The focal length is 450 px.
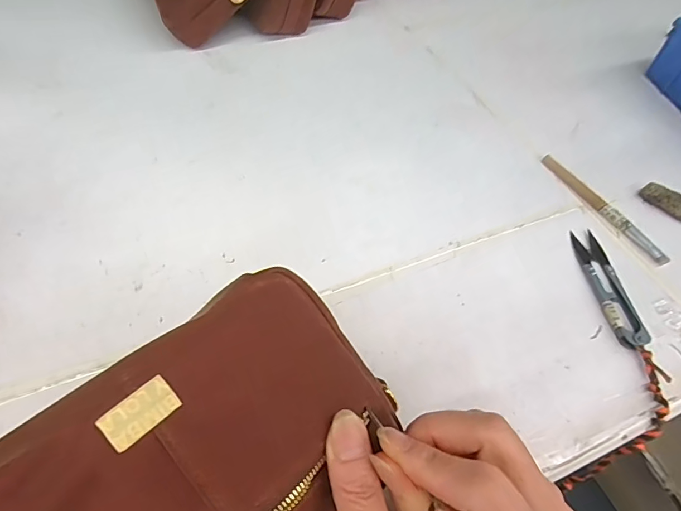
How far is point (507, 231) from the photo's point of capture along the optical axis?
0.37 m

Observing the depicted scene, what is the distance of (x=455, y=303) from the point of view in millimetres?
327

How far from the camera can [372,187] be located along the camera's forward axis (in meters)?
0.39

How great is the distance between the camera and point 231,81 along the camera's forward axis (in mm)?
458

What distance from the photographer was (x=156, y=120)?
404 mm

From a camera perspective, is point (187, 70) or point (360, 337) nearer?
point (360, 337)

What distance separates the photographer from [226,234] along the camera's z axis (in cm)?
34.1

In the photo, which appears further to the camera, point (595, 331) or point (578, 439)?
point (595, 331)

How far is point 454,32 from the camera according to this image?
1.894 ft

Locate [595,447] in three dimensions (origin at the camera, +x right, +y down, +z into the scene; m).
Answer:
(0.152, 0.115, 0.279)

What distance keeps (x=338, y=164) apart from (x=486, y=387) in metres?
0.21

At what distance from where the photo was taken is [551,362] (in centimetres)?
30.9

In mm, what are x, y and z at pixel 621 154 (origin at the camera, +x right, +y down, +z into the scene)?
(269, -98, 449)

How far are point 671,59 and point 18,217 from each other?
65.6 cm

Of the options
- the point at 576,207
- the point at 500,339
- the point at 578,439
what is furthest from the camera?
the point at 576,207

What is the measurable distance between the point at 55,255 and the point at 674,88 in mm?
630

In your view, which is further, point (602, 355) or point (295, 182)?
point (295, 182)

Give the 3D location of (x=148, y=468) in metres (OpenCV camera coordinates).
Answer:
(-0.071, 0.079, 0.160)

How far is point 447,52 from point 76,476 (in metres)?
0.55

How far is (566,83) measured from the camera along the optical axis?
503 mm

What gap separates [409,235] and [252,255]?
12.5 centimetres

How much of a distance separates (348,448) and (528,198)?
11.48 inches

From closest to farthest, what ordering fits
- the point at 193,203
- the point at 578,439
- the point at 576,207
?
the point at 578,439, the point at 193,203, the point at 576,207
